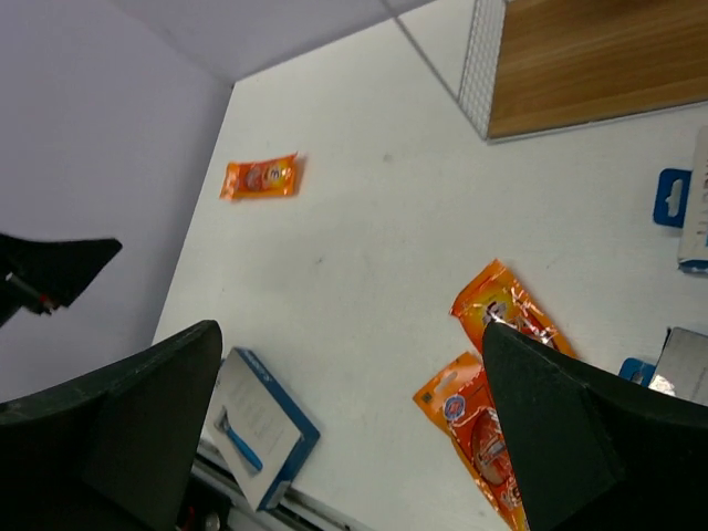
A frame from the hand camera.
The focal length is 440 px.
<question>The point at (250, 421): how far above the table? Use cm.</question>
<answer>3.6</answer>
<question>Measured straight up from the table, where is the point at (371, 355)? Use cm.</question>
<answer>0.0</answer>
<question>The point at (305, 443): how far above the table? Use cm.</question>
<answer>2.0</answer>
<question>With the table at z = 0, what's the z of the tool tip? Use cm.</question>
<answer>30.8</answer>
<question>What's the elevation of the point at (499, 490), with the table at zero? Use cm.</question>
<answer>1.7</answer>
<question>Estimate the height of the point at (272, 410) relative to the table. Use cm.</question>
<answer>3.5</answer>
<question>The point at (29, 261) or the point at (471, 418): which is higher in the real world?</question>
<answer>point at (29, 261)</answer>
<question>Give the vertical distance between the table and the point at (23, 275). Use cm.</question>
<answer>31.6</answer>
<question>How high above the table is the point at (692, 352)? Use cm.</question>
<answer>3.5</answer>
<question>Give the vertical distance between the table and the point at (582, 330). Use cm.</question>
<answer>0.0</answer>
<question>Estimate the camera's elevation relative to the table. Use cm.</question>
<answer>42.0</answer>
